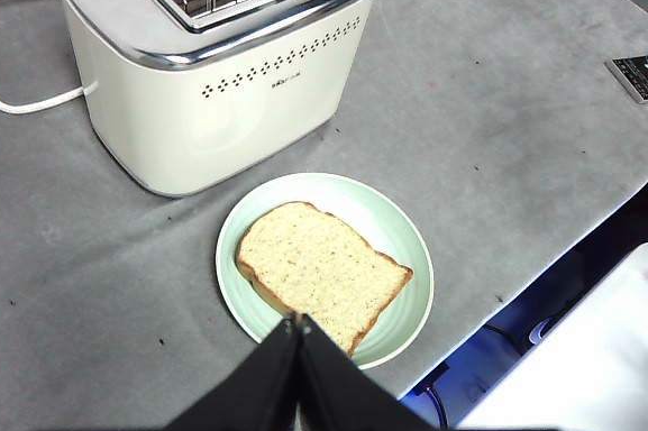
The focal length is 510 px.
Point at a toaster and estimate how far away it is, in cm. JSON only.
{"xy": [220, 103], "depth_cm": 39.8}
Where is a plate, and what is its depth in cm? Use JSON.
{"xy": [267, 192], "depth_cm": 50.0}
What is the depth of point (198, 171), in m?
0.46
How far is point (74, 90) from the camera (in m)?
0.54
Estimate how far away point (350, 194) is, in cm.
51.9
